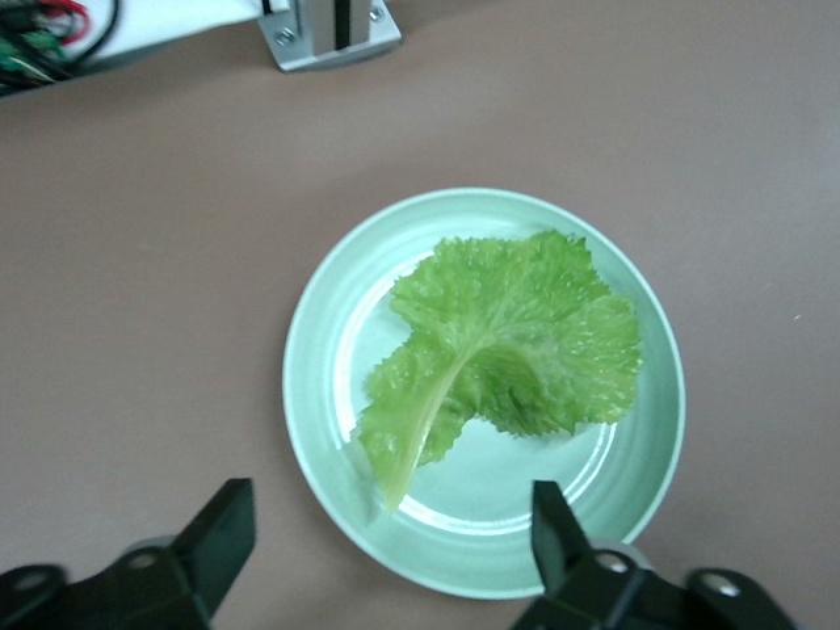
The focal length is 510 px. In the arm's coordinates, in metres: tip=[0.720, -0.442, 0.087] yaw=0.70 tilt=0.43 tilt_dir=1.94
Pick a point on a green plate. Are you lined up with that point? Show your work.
Green plate: pixel (456, 538)
Going straight down, the gripper lands at: (382, 507)
Gap right in the picture ≈ 0.035 m
Gap up in the picture ≈ -0.015 m
Picture right, in the arm's axes = (cos(yaw), sin(yaw)) = (cos(0.70), sin(0.70)) = (0.765, 0.644)
Picture up, in the arm's axes = (-sin(yaw), cos(yaw)) = (-0.644, 0.765)
Move = gap right × picture right + gap up × picture up = 0.035 × (0.765, 0.644) + (-0.015) × (-0.644, 0.765) = (0.036, 0.011) m
New position = tip + move = (0.720, -0.442) + (0.036, 0.011) = (0.756, -0.431) m
Length of the move = √(0.036² + 0.011²) = 0.038 m
Lined up (within 0.02 m)? 0.038 ≥ 0.02, so no
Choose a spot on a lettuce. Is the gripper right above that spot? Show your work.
Lettuce: pixel (523, 344)
Going straight down, the gripper lands at: (382, 507)
Gap right in the picture ≈ 0.066 m
Gap up in the picture ≈ 0.072 m
Picture right, in the arm's axes = (cos(yaw), sin(yaw)) = (cos(0.70), sin(0.70)) = (0.765, 0.644)
Picture up, in the arm's axes = (-sin(yaw), cos(yaw)) = (-0.644, 0.765)
Move = gap right × picture right + gap up × picture up = 0.066 × (0.765, 0.644) + 0.072 × (-0.644, 0.765) = (0.004, 0.098) m
New position = tip + move = (0.720, -0.442) + (0.004, 0.098) = (0.724, -0.344) m
Length of the move = √(0.004² + 0.098²) = 0.098 m
Lined up (within 0.02 m)? 0.098 ≥ 0.02, so no
